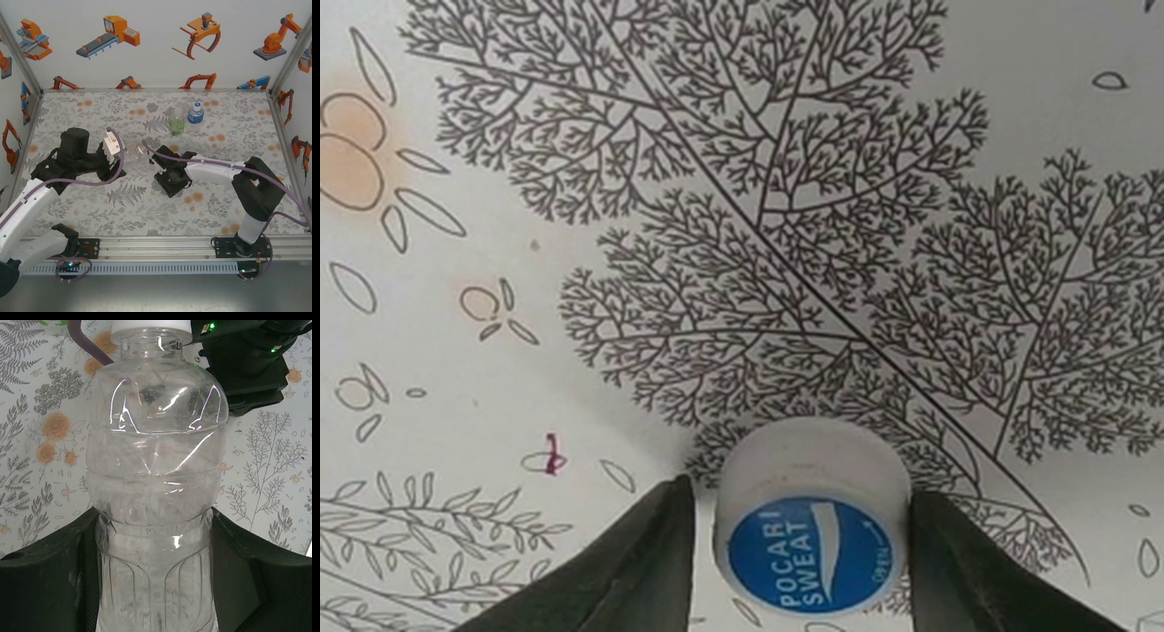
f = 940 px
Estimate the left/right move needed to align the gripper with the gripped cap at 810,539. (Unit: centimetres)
Should be 0.2 cm right.
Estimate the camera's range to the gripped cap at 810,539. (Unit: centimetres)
It's 13.7 cm away.
